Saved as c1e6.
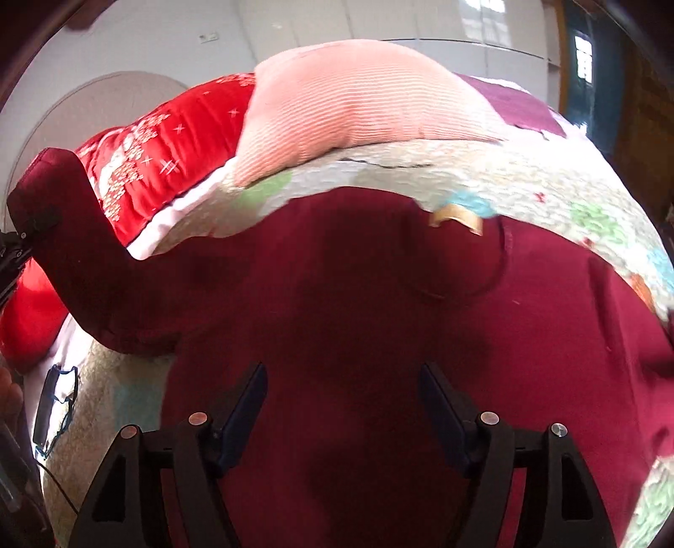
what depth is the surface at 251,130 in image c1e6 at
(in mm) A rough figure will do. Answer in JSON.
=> {"estimate_mm": 280}
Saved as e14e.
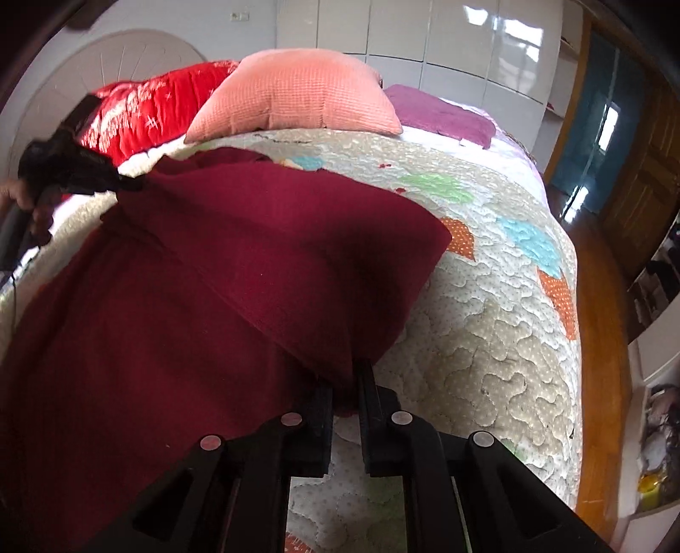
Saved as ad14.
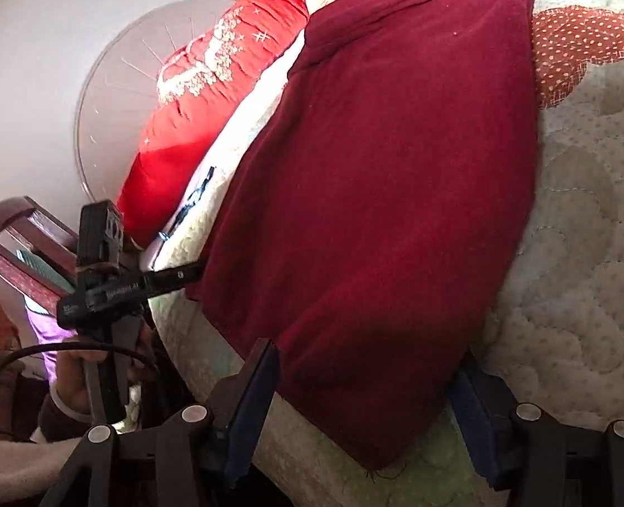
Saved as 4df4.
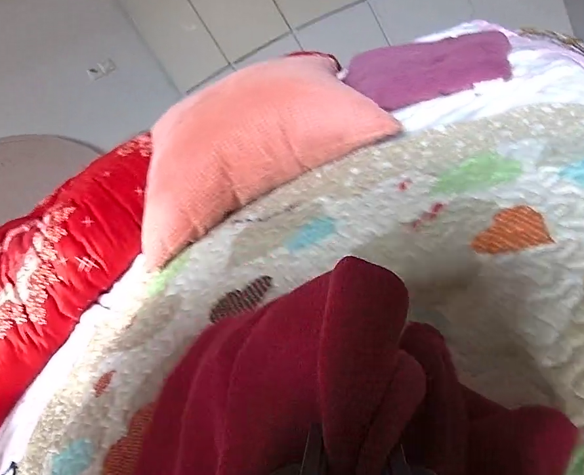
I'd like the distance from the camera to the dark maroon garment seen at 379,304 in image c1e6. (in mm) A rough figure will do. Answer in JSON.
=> {"estimate_mm": 166}
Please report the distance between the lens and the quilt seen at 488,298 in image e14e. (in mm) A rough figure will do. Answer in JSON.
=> {"estimate_mm": 180}
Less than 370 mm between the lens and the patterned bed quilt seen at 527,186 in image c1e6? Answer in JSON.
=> {"estimate": true}
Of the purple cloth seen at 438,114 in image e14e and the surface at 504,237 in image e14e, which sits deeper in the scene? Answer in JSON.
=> {"estimate": "purple cloth seen at 438,114 in image e14e"}
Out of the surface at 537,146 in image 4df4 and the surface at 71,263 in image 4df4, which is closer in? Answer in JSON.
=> {"estimate": "surface at 537,146 in image 4df4"}
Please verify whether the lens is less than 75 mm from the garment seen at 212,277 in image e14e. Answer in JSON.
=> {"estimate": false}
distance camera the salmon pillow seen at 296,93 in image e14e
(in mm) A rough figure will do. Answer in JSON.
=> {"estimate_mm": 347}
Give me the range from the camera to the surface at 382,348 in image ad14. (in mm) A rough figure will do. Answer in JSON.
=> {"estimate_mm": 117}
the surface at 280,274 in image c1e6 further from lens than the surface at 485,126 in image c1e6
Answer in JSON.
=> {"estimate": false}
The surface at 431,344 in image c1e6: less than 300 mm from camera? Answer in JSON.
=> {"estimate": true}
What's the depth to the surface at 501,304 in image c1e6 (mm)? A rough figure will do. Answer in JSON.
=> {"estimate_mm": 147}
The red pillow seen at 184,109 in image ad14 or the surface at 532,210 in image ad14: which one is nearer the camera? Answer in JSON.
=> {"estimate": "surface at 532,210 in image ad14"}
